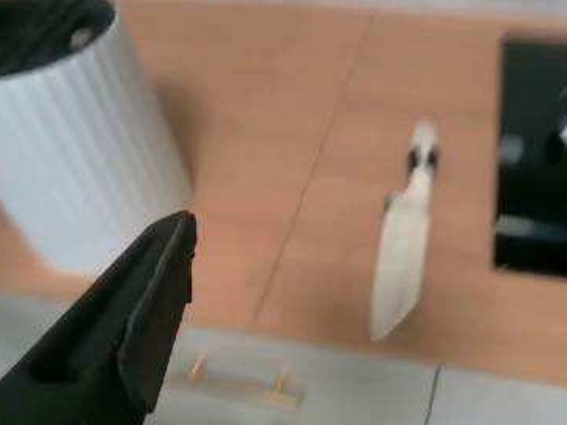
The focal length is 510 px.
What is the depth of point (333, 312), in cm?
44.1
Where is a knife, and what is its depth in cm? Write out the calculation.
Position in the image: (409, 204)
Endpoints: (381, 228), (428, 234)
Span in pixels = √((428 - 381)² + (234 - 228)²) = 47 px
True span ≈ 4.4 cm
Depth = focal length · true span / span in pixels = 510 · 4.4 / 47 = 47.7 cm
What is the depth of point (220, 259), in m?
0.479
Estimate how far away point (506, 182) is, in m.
0.527
